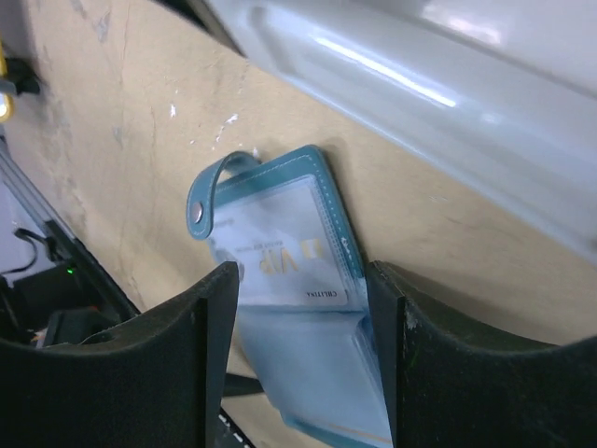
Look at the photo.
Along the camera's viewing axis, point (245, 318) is 8.3 inches out.
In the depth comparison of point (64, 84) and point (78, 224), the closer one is point (64, 84).
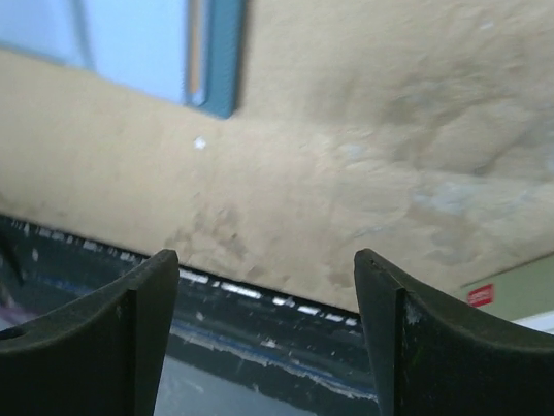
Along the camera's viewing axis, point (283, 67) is 6.8 inches out.
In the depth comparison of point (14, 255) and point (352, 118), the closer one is point (352, 118).
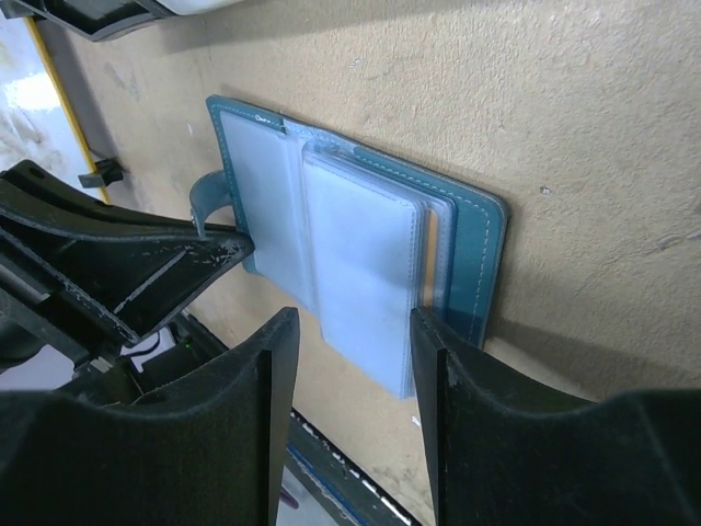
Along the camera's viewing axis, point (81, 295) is 8.2 inches out.
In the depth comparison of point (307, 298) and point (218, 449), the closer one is point (218, 449).
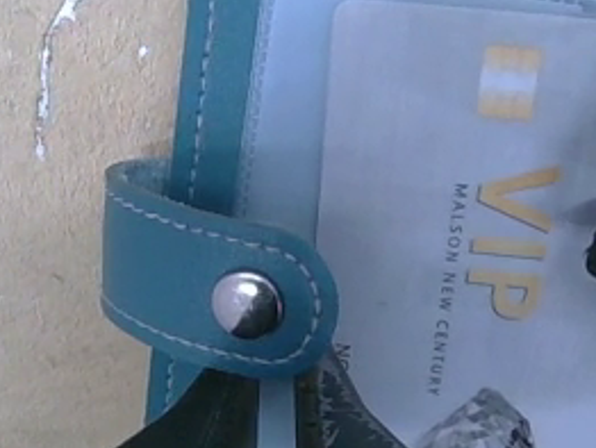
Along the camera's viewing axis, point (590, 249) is 5.2 inches out.
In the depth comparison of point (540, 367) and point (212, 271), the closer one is point (212, 271).
